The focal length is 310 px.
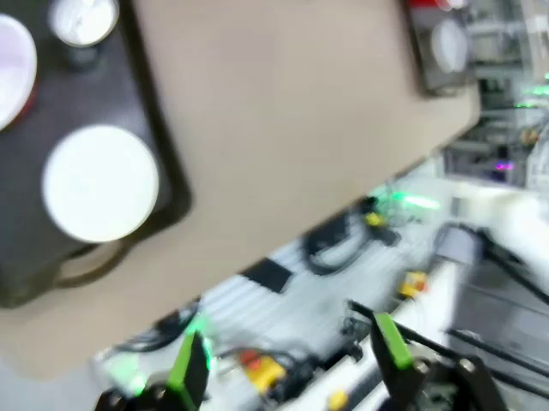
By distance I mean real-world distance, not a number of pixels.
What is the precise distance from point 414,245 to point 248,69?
2.680 ft

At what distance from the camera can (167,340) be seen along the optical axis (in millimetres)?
544

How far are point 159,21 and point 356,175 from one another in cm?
38.9

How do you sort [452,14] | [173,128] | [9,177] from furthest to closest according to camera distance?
[452,14]
[173,128]
[9,177]

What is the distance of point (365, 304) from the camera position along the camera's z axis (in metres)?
0.949

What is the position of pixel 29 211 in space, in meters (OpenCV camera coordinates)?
(-0.263, 0.000, 0.273)

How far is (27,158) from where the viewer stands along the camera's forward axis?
0.258 m

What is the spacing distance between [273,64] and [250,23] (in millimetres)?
67

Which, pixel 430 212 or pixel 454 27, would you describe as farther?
pixel 430 212

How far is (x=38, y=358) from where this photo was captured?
11.73 inches

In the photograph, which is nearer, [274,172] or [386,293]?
[274,172]

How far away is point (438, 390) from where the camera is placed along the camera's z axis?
75mm

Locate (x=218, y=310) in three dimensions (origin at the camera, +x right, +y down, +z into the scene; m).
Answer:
(-0.108, 0.214, 0.648)

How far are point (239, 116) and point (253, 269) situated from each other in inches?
13.99

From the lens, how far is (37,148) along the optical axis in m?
0.263

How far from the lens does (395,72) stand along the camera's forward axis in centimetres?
50.5

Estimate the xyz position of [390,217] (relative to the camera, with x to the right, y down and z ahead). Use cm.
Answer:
(34.4, 1.6, 82.5)

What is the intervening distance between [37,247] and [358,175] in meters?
0.492

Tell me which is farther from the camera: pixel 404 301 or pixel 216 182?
pixel 404 301

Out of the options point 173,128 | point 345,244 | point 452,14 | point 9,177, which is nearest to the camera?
point 9,177

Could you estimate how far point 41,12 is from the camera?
21.9 cm

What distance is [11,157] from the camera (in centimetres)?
24.6

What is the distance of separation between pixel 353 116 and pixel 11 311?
57.5 cm
